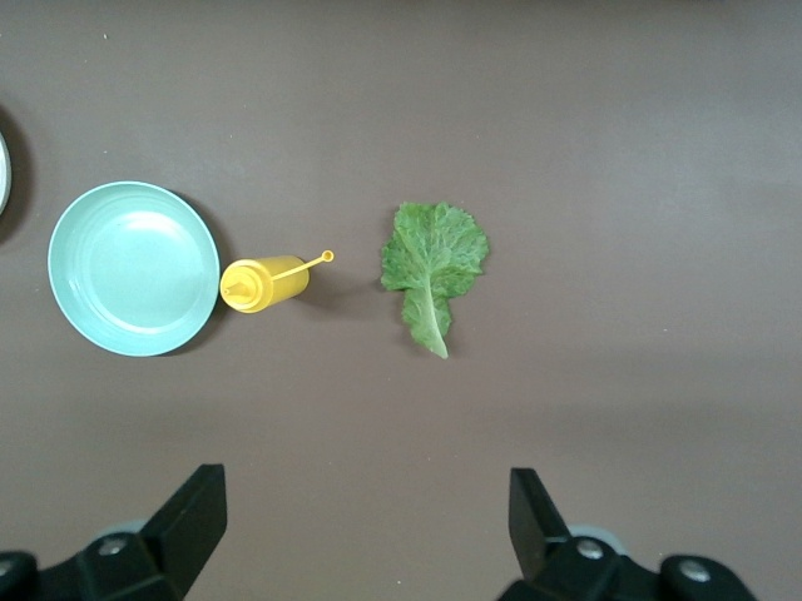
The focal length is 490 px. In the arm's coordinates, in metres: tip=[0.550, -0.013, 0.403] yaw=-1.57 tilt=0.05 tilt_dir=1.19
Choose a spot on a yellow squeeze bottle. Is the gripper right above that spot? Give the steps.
Yellow squeeze bottle: pixel (263, 284)
Going straight down, the gripper lands at: (406, 322)
Gap right in the image ≈ -0.118 m
Gap up in the image ≈ 0.051 m
Image right, in the arm's axes = (cos(yaw), sin(yaw)) = (cos(-1.57), sin(-1.57)) = (0.001, -1.000)
Image up, in the arm's axes = (-sin(yaw), cos(yaw)) = (1.000, 0.001)
Move = gap right × image right + gap up × image up = -0.118 × (0.001, -1.000) + 0.051 × (1.000, 0.001) = (0.051, 0.118) m
Target = tip + move = (0.550, -0.013) + (0.051, 0.118) = (0.601, 0.105) m
Distance to move = √(0.051² + 0.118²) = 0.129 m
Lined up (within 0.02 m)? 0.129 ≥ 0.02, so no
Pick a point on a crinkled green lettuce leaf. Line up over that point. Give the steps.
Crinkled green lettuce leaf: pixel (432, 258)
Going straight down, the gripper lands at: (406, 322)
Gap right in the image ≈ 0.030 m
Gap up in the image ≈ 0.071 m
Image right, in the arm's axes = (cos(yaw), sin(yaw)) = (cos(-1.57), sin(-1.57)) = (0.001, -1.000)
Image up, in the arm's axes = (-sin(yaw), cos(yaw)) = (1.000, 0.001)
Move = gap right × image right + gap up × image up = 0.030 × (0.001, -1.000) + 0.071 × (1.000, 0.001) = (0.071, -0.030) m
Target = tip + move = (0.550, -0.013) + (0.071, -0.030) = (0.621, -0.043) m
Distance to move = √(0.071² + (-0.030)²) = 0.077 m
Lined up before moving (within 0.02 m)? 0.077 ≥ 0.02, so no
